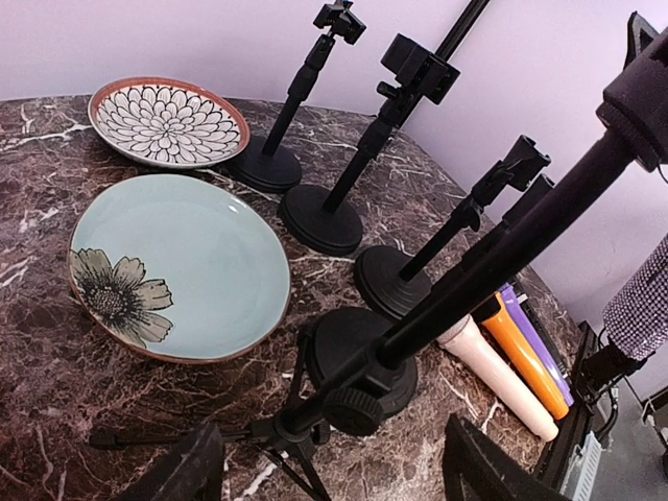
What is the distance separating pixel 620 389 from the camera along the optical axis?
0.554m

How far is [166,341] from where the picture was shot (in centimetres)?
23.3

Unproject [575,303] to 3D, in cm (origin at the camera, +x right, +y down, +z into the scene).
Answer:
(59.7, 12.2, 70.5)

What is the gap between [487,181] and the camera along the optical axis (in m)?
0.310

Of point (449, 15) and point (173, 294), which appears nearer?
point (173, 294)

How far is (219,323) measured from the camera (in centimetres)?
27.0

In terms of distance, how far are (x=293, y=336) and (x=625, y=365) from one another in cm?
55.8

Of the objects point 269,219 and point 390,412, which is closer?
point 390,412

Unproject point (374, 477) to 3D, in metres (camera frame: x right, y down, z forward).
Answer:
(0.039, 0.181, 0.247)

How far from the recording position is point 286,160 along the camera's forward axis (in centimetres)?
46.8

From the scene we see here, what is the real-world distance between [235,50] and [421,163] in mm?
459

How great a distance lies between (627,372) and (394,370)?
1.941ft

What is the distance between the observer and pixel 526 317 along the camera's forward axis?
0.459 metres

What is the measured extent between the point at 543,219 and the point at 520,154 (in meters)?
0.260

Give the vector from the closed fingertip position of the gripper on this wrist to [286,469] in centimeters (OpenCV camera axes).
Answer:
(-2.9, 9.6, 12.3)

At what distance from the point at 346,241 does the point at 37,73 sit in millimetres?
481

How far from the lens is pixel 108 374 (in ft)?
0.682

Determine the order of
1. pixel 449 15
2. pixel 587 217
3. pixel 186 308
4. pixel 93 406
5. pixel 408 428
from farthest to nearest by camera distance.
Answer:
pixel 449 15 > pixel 587 217 > pixel 408 428 > pixel 186 308 > pixel 93 406

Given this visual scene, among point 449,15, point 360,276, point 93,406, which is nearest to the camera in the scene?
point 93,406

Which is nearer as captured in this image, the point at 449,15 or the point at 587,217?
the point at 587,217

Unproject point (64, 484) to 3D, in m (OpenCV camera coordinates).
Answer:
(-0.159, 0.141, 0.144)

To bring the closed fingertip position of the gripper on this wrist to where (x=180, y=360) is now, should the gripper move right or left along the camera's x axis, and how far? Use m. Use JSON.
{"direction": "left", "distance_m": 0.100}

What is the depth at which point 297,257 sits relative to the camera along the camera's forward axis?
0.379 meters

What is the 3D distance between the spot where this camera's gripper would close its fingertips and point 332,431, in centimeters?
19.2

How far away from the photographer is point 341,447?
0.256 meters

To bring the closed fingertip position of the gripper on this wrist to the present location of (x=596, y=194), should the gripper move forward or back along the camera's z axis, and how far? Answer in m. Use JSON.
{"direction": "back", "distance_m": 0.022}

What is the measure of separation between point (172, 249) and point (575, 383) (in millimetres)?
622
